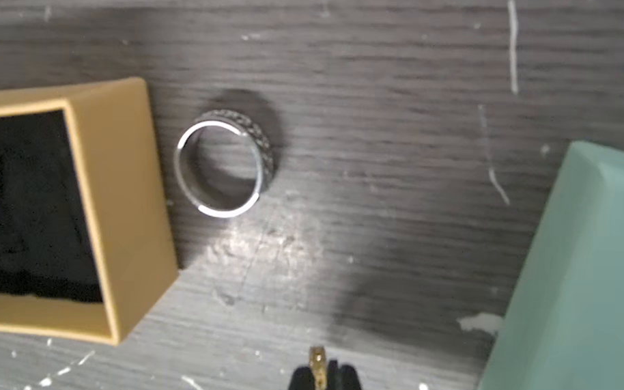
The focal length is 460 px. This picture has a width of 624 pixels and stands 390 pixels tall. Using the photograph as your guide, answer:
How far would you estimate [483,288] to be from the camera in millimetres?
103

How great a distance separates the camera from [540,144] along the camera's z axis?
0.291ft

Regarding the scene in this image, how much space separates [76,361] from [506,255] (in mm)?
127

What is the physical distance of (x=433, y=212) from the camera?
0.10 meters

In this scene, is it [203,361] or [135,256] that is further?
[203,361]

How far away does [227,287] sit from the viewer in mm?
123

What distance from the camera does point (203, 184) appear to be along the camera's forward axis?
0.373ft

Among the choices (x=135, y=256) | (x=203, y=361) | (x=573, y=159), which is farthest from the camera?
(x=203, y=361)

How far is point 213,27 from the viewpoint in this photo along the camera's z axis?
0.10 meters

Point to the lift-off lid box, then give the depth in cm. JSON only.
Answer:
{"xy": [123, 202], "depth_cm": 10.2}

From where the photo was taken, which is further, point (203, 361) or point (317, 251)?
point (203, 361)

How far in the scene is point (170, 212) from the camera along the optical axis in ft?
0.39

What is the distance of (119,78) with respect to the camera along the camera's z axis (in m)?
0.11

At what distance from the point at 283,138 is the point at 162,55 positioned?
33 millimetres

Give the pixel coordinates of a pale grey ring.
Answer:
(224, 166)

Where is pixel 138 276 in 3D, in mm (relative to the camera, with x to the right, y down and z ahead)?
(-39, 16, 109)

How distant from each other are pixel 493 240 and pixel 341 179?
0.114ft

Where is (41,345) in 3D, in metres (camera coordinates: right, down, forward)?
(-0.082, 0.041, 0.150)

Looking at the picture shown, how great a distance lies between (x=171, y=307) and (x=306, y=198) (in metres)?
0.05
